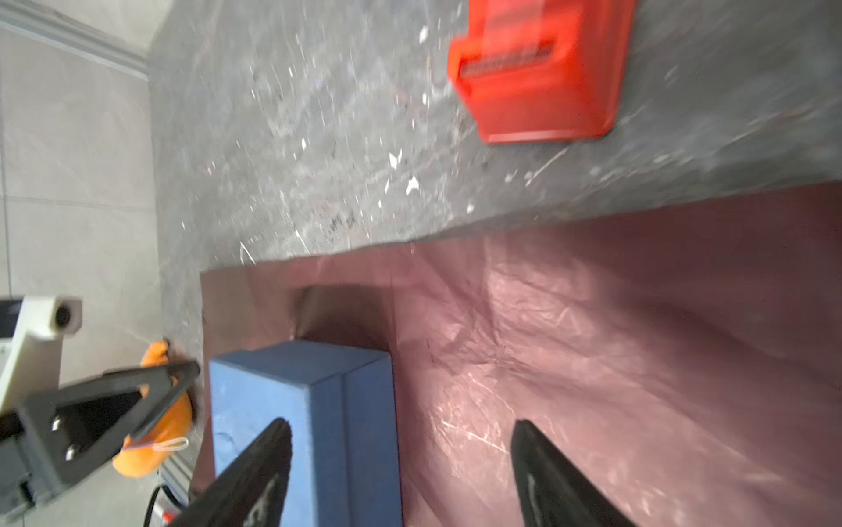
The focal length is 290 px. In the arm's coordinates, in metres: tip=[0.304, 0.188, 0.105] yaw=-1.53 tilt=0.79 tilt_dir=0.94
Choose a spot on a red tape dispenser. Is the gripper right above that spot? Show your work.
Red tape dispenser: at (536, 63)
Going straight down, the gripper lands at: (502, 356)
Error right in the picture ≈ 0.035 m
Error up in the picture ≈ 0.110 m
Picture right, in the arm's axes = (cos(yaw), sin(yaw)) = (cos(-1.53), sin(-1.53)) = (0.041, -0.999)
Picture up, in the arm's axes = (-sin(yaw), cos(yaw)) = (0.999, 0.041)
Move = error right * picture right + error up * picture up = 0.035 * (0.041, -0.999) + 0.110 * (0.999, 0.041) = (0.111, -0.030) m
Target = tip + move = (0.304, 0.188) + (0.111, -0.030) = (0.415, 0.158) m
Length of the move = sqrt(0.111^2 + (-0.030)^2) = 0.115 m
Lined up (within 0.02 m)? 0.115 >= 0.02, so no
